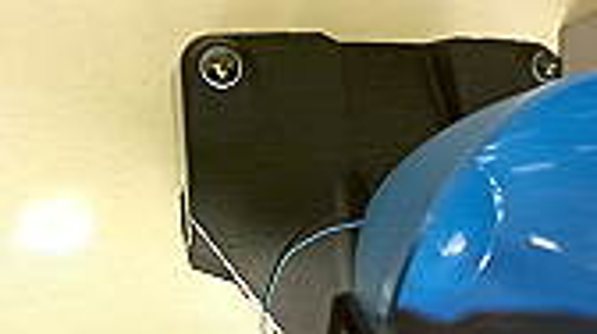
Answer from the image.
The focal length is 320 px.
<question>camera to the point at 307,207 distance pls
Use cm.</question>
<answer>41.8 cm</answer>
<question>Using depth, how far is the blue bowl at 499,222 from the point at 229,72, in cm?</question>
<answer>36.3 cm</answer>
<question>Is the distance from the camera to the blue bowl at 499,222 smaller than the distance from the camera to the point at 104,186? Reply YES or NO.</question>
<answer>YES</answer>
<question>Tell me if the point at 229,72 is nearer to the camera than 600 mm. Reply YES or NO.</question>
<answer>YES</answer>
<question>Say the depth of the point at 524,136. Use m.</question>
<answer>0.149 m</answer>
